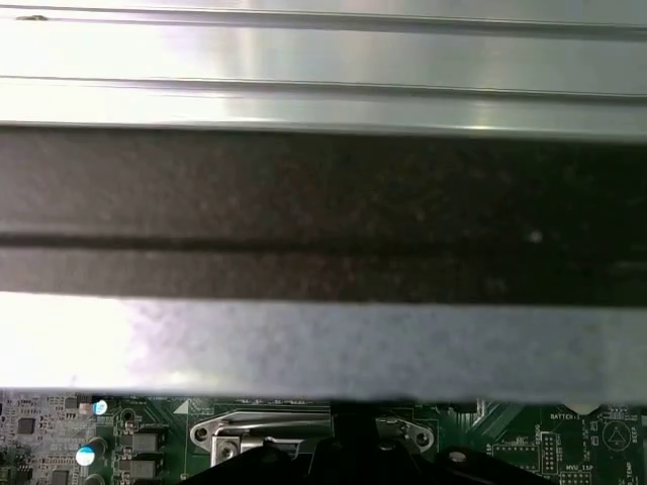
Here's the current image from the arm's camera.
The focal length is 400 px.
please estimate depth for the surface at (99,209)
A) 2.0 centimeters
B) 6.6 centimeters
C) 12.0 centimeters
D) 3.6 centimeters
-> B)
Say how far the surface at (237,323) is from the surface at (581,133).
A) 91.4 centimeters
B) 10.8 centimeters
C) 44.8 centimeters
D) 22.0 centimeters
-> D)
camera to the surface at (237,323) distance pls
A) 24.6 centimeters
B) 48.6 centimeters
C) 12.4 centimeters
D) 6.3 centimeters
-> D)
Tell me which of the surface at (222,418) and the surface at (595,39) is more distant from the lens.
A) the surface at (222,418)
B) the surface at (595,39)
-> B)
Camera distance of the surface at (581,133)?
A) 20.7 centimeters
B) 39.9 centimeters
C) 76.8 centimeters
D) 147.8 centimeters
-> A)
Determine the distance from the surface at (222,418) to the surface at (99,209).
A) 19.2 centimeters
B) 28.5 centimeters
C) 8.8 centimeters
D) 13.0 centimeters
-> D)
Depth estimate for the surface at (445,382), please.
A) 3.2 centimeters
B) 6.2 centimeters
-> B)
